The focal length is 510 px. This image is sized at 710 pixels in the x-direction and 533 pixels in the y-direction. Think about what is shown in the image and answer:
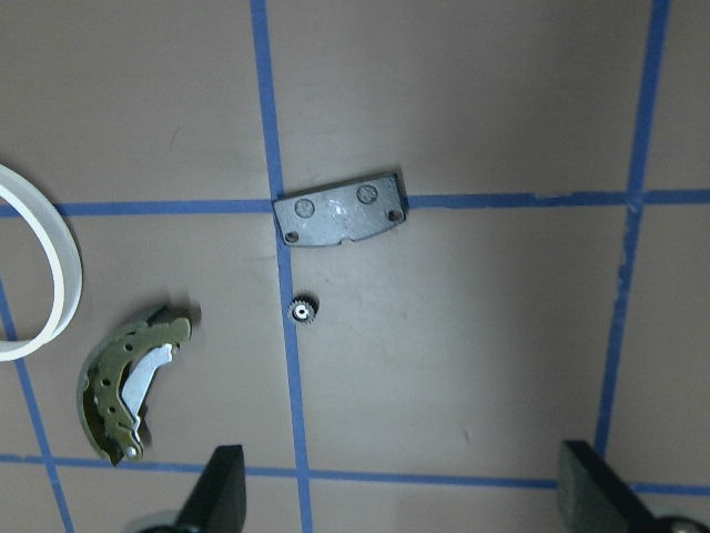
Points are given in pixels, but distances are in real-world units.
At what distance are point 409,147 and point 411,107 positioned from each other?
2.6 centimetres

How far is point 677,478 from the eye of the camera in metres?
0.408

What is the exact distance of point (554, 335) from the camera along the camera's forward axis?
38.0 cm

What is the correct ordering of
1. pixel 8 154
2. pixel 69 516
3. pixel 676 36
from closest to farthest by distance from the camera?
pixel 676 36 → pixel 8 154 → pixel 69 516

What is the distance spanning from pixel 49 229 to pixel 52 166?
1.88 inches

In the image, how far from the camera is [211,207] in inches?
14.84

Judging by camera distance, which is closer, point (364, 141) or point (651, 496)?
point (364, 141)

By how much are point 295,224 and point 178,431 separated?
22.5 cm

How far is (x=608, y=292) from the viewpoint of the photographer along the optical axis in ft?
1.195

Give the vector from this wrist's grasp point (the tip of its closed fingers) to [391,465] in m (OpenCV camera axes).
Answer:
(0.015, 0.111, 0.275)

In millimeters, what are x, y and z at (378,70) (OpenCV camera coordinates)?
(12, -126, 333)

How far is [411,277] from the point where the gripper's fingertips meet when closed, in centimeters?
22.4

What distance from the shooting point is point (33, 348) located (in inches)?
16.00

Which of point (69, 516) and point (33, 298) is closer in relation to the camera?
point (33, 298)

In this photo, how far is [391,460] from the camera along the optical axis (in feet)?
1.422

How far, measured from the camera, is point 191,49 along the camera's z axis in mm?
341

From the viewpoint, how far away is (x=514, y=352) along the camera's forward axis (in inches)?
15.28

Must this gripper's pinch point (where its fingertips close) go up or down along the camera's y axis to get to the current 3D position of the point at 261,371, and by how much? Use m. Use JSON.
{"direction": "down", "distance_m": 0.028}

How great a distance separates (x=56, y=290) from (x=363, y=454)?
27.7 cm

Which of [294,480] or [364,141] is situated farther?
[294,480]

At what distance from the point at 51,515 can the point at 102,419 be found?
17.0 cm

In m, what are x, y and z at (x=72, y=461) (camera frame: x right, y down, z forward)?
(-0.267, 0.182, 0.475)

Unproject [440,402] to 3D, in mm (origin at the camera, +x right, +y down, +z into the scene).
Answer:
(65, 109, 410)

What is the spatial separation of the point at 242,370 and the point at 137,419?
0.097 meters

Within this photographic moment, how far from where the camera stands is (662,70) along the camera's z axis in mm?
314

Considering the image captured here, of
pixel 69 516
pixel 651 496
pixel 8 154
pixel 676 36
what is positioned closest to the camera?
pixel 676 36

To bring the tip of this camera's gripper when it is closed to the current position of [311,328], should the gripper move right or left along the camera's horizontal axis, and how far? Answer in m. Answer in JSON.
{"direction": "left", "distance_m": 0.050}
